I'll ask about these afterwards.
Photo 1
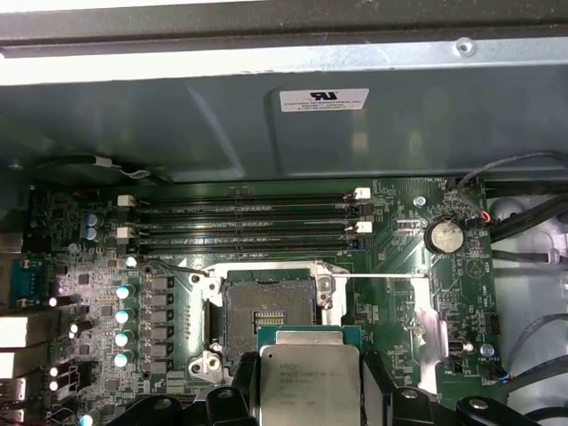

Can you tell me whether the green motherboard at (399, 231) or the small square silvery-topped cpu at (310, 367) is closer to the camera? The small square silvery-topped cpu.
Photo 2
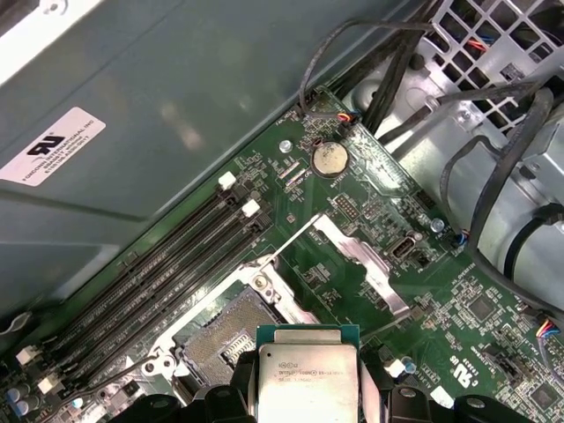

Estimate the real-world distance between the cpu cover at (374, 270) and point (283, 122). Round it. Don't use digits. Ten centimetres.
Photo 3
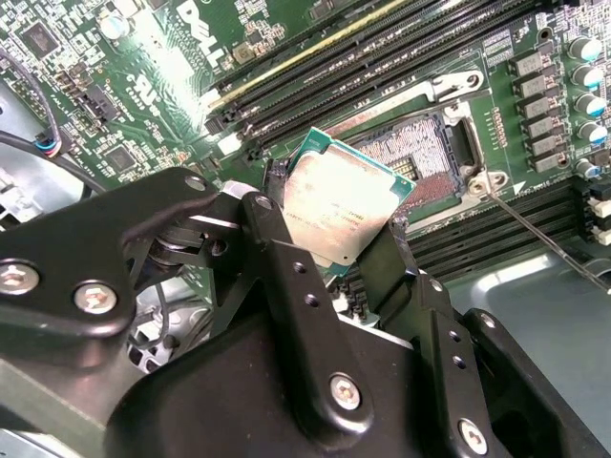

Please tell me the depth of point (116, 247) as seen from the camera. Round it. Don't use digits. Eight centimetres.
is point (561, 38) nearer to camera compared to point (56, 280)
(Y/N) N.
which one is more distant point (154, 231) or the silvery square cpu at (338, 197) The silvery square cpu at (338, 197).
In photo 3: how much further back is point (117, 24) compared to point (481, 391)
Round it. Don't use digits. Seven centimetres.
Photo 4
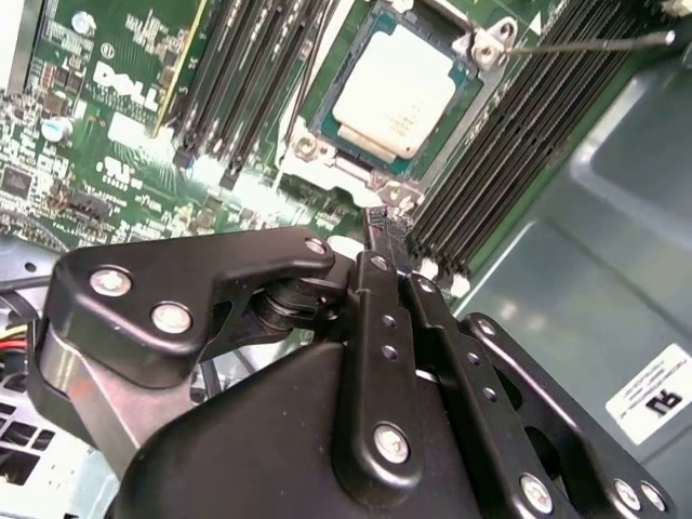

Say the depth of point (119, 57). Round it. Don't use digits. Seventeen centimetres.
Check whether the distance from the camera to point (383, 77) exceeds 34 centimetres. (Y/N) N.
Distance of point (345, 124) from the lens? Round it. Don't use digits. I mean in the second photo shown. Twenty centimetres.
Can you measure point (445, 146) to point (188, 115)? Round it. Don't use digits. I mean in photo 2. Sixteen centimetres.
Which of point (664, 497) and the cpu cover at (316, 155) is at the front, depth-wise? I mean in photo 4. Point (664, 497).
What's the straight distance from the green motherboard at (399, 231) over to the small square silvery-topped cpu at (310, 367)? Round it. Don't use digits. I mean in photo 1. Twelve centimetres.
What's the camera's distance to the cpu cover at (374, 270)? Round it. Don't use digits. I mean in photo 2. Twenty centimetres.
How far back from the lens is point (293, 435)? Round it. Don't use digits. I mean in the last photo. Seven centimetres.
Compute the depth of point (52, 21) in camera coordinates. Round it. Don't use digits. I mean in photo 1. Nine centimetres.
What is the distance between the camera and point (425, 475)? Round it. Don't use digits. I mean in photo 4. Seven centimetres.
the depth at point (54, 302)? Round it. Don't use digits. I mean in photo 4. Seven centimetres.
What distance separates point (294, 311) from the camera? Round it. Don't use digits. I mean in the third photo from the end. Nineteen centimetres.
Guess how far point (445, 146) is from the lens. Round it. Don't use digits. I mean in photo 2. Twenty-two centimetres.
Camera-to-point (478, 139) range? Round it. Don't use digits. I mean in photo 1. Seventeen centimetres.
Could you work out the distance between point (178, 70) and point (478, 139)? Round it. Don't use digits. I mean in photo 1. Fifteen centimetres.
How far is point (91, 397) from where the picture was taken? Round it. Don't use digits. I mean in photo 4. Seven centimetres.
